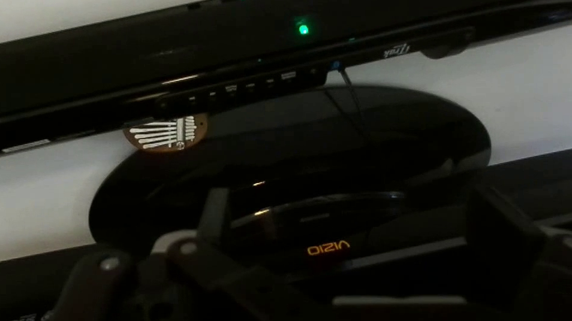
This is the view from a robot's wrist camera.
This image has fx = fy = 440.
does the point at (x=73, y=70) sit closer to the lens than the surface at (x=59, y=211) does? Yes
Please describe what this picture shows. The picture shows glossy black electronic equipment and a dark rounded base against a pale surface, with a small brown object bearing metal strips partly in view and dark gripper parts in the foreground.
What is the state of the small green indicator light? Illuminated.
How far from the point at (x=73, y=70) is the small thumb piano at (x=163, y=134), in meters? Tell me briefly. Close to 0.090 m.
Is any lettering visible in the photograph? Yes, lettering is visible in the photograph.
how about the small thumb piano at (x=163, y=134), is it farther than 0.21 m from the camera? Yes
